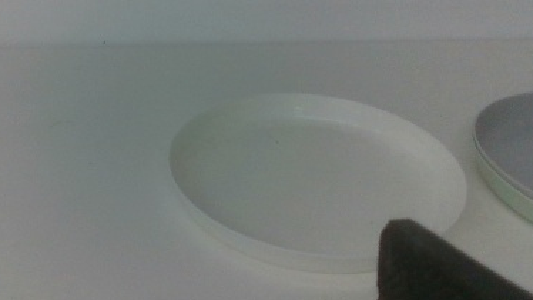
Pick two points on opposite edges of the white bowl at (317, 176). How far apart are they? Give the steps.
Physical size ≈ 17.7 cm
Edges: (168, 159), (462, 208)
Size in pixels = √((462 - 168)² + (208 - 159)²) = 298 px
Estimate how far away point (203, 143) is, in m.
0.45
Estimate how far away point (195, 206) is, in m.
0.37
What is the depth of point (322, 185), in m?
0.41
